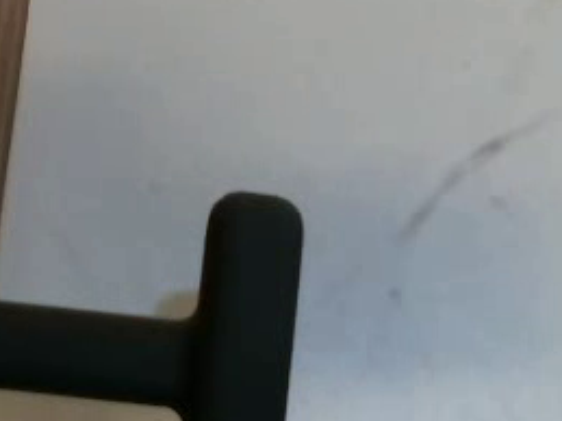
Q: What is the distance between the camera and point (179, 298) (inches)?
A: 10.4 in
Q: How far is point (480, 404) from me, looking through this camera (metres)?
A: 0.263 m
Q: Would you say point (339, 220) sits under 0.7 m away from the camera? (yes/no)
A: yes
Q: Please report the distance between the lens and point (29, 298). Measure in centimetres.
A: 26.3 cm
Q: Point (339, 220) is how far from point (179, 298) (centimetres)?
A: 3.7 cm
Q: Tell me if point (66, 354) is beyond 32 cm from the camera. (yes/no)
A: no
